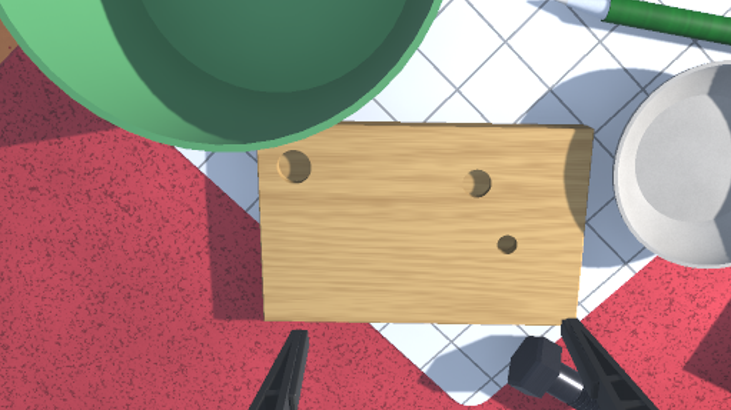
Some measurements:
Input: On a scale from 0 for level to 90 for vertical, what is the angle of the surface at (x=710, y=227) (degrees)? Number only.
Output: 35
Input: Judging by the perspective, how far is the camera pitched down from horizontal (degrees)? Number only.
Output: 74
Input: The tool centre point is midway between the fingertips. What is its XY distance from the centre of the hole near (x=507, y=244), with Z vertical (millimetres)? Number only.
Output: 40
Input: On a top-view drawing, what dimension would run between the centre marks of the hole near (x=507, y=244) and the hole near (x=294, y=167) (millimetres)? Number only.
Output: 98
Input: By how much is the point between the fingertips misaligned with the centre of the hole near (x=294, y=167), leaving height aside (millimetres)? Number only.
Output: 58
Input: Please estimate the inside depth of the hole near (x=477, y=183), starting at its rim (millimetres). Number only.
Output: 4
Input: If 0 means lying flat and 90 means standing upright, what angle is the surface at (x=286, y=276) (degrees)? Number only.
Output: 0
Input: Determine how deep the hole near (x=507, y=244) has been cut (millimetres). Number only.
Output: 6
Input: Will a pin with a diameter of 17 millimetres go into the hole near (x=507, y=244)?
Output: no
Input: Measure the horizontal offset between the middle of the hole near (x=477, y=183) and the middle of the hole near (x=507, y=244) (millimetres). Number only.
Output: 31
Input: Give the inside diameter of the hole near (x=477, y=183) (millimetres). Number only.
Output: 12
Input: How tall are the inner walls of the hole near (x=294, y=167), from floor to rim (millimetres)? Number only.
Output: 5
